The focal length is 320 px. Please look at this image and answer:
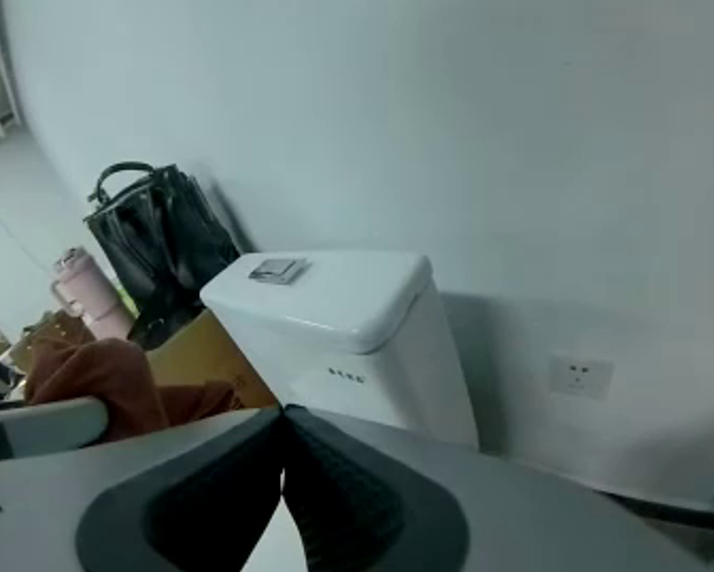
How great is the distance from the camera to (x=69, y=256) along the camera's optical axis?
0.519m

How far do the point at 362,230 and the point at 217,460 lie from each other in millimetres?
442

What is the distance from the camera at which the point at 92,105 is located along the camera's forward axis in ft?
2.539

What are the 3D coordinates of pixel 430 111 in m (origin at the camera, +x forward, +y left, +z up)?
(0.314, -0.084, 0.181)

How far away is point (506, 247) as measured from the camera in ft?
1.231

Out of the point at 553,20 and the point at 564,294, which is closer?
the point at 553,20

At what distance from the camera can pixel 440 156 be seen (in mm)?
343

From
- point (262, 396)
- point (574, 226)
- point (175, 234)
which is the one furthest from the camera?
point (262, 396)

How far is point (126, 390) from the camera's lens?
0.161 metres

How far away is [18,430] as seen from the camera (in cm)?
10.2

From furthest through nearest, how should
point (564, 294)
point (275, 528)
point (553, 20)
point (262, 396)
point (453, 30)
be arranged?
point (262, 396) → point (275, 528) → point (564, 294) → point (453, 30) → point (553, 20)

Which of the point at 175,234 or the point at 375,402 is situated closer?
the point at 375,402

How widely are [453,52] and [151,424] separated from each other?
38.8 cm

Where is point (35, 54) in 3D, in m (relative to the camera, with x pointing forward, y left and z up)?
(0.824, 1.531, 1.123)

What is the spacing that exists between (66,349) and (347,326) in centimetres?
21.2

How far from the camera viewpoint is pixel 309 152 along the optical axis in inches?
17.31

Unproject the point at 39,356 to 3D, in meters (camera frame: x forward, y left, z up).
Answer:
(0.145, 0.200, -0.053)

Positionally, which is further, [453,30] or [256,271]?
[256,271]

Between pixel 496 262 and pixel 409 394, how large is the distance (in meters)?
0.196

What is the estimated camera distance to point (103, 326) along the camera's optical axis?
59.9 centimetres

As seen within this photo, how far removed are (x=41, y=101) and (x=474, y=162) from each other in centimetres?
239.6

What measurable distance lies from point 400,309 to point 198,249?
1.640ft

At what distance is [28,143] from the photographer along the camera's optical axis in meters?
2.108
